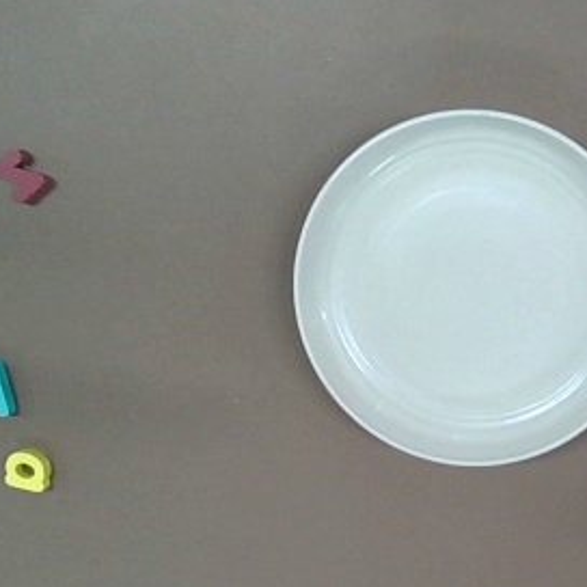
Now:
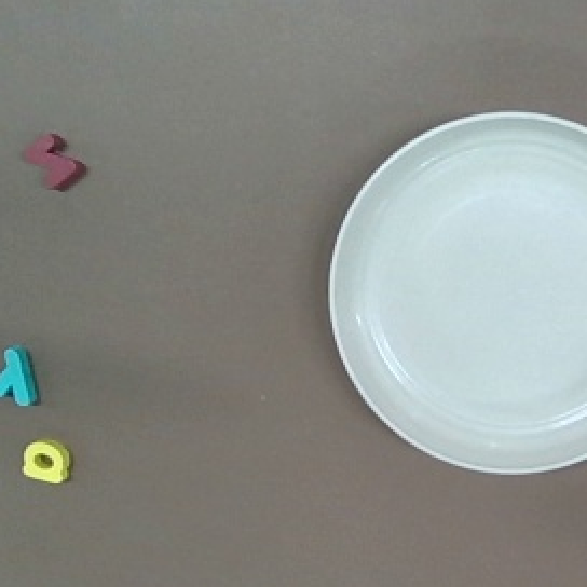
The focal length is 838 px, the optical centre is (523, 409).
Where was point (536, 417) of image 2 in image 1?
[504, 410]
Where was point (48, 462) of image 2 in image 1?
[29, 472]
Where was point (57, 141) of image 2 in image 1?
[25, 156]
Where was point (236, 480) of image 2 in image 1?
[214, 482]
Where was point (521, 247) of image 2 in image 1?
[481, 242]
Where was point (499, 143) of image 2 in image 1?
[454, 141]
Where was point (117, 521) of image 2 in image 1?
[100, 527]
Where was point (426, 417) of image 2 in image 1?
[395, 413]
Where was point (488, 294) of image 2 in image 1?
[451, 290]
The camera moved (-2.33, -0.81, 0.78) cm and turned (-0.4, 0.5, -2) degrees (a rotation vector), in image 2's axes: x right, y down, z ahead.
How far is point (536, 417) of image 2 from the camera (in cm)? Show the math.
Match in image 1: (504, 410)
Lens distortion: small
With the camera's turn undone = (504, 410) rotated by (0.4, -0.5, 2) degrees = (497, 403)
Shift in x = 497 - 536 = -39 px
Pixels from centre = 497 - 523 = -26 px
Depth = (focal length * move right - pixels from centre * move ahead) / shift = (838 * (-2.33) - (-26) * 0.78) / (-39) = (-1952.54 - (-20.28)) / (-39) = -1932.26 / (-39) = 49.5 cm
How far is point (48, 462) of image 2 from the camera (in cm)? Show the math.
Match in image 1: (29, 472)
Lens distortion: small
With the camera's turn undone = (29, 472) rotated by (0.4, -0.5, 2) degrees = (18, 449)
Shift in x = 18 - 48 = -30 px
Pixels from centre = 18 - 523 = -505 px
Depth = (focal length * move right - pixels from centre * move ahead) / shift = (838 * (-2.33) - (-505) * 0.78) / (-30) = (-1952.54 - (-393.9)) / (-30) = -1558.64 / (-30) = 52.0 cm
